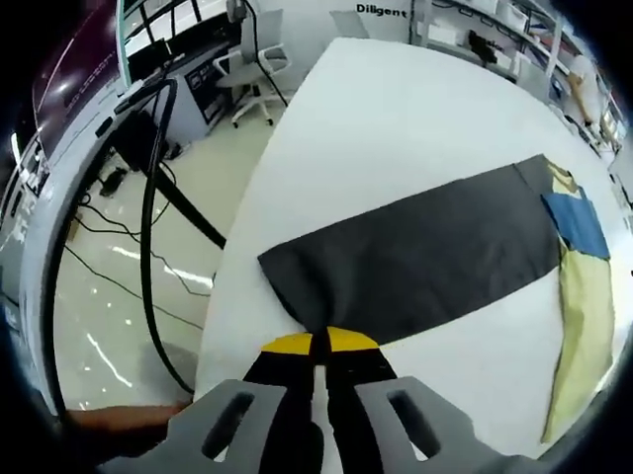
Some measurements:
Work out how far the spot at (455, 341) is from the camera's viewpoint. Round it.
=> Around 13 cm.
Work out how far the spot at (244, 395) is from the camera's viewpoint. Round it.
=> Around 5 cm.
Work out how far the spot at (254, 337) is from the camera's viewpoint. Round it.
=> Around 13 cm.
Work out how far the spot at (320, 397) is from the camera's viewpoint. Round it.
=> Around 11 cm.
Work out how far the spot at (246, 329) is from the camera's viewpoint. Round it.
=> Around 13 cm.
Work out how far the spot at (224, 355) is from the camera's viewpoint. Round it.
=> Around 12 cm.
